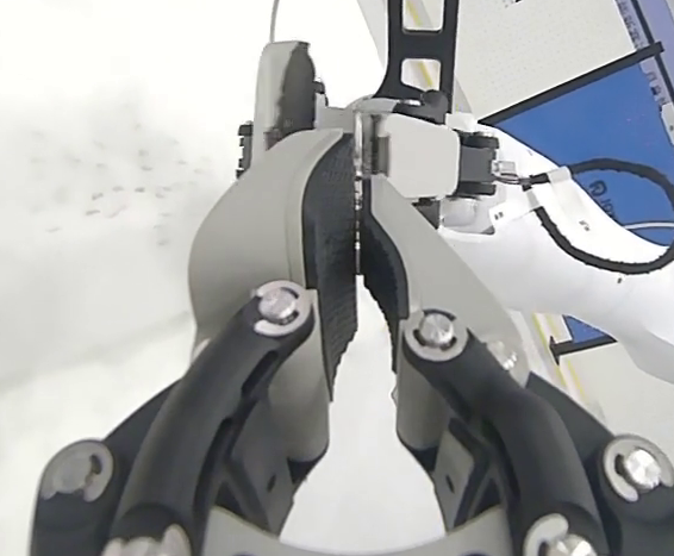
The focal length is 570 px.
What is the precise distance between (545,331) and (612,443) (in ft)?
11.94

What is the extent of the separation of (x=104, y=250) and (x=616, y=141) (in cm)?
301.0

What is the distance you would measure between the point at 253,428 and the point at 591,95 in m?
3.12

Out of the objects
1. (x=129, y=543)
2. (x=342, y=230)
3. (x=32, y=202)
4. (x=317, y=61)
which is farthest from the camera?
(x=317, y=61)

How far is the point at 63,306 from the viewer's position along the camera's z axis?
0.28m

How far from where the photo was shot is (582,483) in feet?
0.23

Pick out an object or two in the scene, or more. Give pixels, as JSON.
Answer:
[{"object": "thin metal key", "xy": [361, 148]}]

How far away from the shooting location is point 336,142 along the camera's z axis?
119mm

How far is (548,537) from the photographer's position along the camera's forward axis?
64 mm

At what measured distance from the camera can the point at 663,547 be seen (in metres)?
0.07

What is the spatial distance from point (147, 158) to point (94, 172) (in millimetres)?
40

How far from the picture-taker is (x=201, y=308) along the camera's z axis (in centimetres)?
10.0

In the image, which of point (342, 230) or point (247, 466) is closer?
point (247, 466)

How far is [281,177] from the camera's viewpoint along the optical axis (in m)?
0.10

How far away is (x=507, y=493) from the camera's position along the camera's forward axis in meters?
0.07

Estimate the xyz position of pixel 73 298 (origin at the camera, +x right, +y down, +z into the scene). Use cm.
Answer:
(-12.9, 0.9, 29.0)

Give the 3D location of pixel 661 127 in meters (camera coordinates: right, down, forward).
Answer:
(1.632, -0.739, 2.672)

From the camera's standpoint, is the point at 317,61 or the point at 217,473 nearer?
the point at 217,473
